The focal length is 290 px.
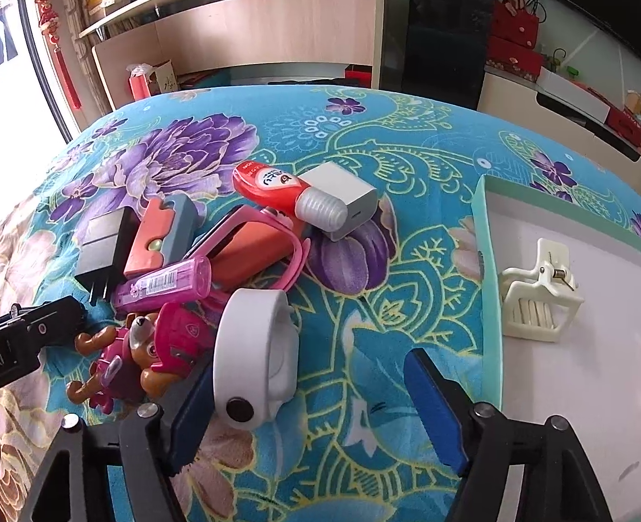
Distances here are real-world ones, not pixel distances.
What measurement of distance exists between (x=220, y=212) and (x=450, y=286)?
0.520ft

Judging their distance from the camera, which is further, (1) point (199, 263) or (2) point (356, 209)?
(2) point (356, 209)

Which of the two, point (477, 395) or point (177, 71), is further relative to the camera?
point (177, 71)

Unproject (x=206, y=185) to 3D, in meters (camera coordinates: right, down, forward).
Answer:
(-0.091, -0.061, 0.213)

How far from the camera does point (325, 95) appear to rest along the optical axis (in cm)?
30.3

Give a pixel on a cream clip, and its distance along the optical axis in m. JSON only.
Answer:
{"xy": [537, 297], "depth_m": 0.110}

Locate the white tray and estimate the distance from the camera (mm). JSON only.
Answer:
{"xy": [493, 311], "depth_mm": 116}

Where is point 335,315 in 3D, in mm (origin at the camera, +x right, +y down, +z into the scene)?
(8, 28, 146)

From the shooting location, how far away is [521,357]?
0.121m

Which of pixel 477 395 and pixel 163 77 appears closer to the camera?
pixel 477 395

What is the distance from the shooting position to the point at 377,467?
9.7cm

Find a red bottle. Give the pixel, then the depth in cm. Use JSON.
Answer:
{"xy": [286, 193], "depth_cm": 15.0}

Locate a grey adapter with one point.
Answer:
(345, 198)

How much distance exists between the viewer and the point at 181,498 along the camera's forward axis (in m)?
0.084

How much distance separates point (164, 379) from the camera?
0.097 m

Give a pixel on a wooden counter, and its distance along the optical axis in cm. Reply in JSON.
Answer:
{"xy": [267, 33], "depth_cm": 104.4}

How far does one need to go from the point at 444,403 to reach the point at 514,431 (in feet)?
0.084

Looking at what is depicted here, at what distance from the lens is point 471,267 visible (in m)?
0.162

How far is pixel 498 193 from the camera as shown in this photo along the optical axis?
6.98 inches

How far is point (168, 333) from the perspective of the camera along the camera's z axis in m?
0.099

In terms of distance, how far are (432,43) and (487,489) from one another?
1.240 m

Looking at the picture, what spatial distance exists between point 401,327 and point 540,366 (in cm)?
8.6
